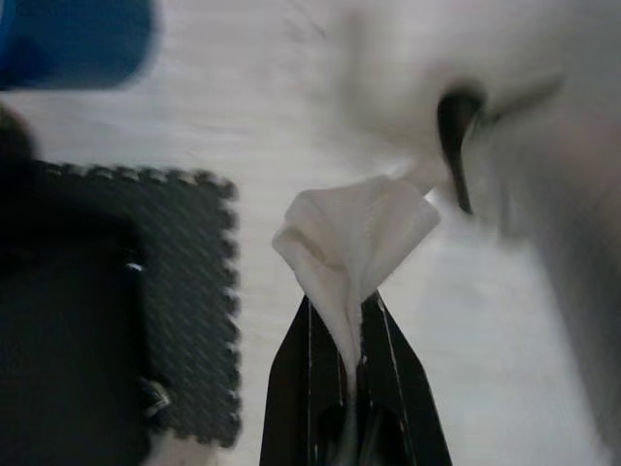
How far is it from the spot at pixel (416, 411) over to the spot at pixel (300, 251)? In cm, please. 4cm
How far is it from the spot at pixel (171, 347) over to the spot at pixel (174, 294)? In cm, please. 11cm
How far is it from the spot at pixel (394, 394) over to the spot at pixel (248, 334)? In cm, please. 67cm
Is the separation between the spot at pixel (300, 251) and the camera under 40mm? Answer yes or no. no
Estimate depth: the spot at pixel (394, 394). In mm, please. 69mm
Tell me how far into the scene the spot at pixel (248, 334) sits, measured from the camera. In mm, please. 705mm
